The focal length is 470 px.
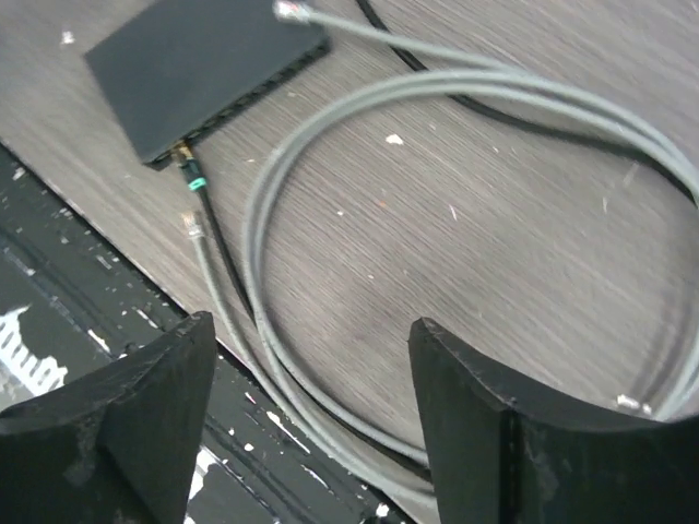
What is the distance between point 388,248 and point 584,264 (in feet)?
0.415

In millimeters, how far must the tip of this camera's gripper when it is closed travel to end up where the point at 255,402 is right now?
208

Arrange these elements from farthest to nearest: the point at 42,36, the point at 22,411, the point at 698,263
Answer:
the point at 42,36, the point at 698,263, the point at 22,411

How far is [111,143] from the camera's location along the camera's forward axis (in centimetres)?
35.7

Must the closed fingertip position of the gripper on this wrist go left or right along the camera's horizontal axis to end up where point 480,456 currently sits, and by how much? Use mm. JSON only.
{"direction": "right", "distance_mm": 37}

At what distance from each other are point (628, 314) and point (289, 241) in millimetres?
226

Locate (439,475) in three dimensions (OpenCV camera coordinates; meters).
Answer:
(0.023, 0.054, 0.120)

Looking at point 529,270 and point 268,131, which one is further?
point 268,131

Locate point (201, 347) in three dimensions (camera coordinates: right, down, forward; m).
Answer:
(-0.044, 0.025, 0.136)

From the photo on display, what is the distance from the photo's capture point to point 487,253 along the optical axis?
1.050 ft

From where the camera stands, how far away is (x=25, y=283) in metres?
0.356

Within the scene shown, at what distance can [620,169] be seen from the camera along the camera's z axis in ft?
1.027

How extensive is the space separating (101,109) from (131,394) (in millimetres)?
347

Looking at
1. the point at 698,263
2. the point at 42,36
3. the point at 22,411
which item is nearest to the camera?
the point at 22,411

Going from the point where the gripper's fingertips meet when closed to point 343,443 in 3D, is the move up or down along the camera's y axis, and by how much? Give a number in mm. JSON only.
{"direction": "down", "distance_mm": 105}

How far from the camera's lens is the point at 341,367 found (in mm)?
327

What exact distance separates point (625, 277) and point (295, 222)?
21.9 centimetres

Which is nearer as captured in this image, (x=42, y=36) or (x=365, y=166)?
(x=365, y=166)

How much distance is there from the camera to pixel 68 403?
0.249 ft

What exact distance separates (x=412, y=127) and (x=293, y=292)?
0.141 metres

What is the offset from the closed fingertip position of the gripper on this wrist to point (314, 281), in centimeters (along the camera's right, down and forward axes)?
(-1.3, -0.6, 18.4)

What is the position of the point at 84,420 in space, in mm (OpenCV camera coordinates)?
(-40, 24, 68)

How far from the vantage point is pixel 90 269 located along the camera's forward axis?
0.353 m

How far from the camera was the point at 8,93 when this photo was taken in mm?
370

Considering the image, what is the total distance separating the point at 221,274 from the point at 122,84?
15.5cm

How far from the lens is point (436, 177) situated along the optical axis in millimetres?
326

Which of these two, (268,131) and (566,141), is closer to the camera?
(566,141)
